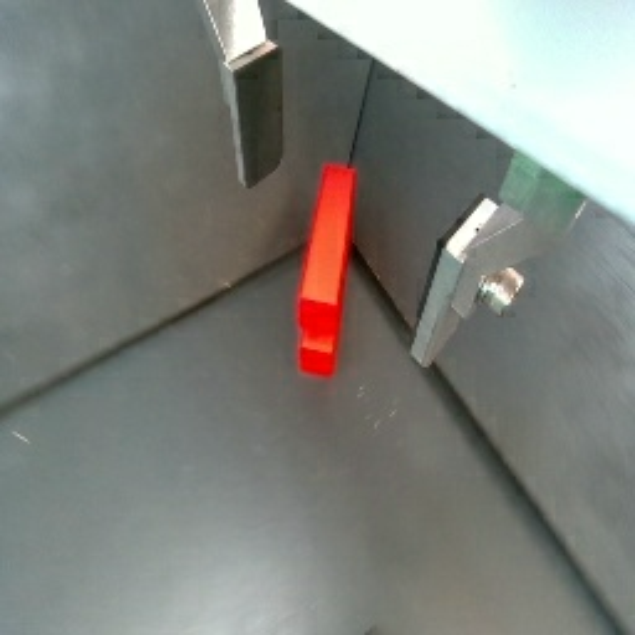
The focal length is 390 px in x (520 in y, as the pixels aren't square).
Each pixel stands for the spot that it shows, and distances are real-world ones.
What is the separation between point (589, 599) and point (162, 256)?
1.039ft

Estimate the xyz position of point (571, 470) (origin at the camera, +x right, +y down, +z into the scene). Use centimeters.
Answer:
(15.2, 6.5, 22.3)

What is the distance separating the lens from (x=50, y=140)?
254mm

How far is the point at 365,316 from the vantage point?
0.308 m

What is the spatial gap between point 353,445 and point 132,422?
15.0cm

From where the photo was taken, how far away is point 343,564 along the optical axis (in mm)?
225

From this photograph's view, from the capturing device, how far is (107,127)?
26.5cm

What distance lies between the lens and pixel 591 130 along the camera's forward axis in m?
0.061

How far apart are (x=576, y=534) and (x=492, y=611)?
5.9 cm

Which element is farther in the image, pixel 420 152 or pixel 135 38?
pixel 420 152

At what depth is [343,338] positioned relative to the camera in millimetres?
298

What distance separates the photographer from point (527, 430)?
23.8 centimetres

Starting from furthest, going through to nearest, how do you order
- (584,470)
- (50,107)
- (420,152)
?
(420,152) → (50,107) → (584,470)

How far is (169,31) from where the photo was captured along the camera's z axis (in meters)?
0.272

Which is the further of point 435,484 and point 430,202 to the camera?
point 430,202

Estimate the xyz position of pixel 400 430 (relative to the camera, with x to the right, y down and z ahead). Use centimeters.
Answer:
(6.2, 5.6, 26.4)

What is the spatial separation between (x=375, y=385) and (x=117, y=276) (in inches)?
7.66

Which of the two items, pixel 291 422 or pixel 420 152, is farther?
pixel 420 152

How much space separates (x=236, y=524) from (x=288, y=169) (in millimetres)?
205

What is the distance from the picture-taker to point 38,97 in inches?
9.79

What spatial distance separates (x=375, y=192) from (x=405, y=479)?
6.79 inches

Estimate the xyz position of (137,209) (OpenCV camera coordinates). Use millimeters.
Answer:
(-124, -60, 278)

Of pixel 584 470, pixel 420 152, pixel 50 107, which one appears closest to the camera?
pixel 584 470
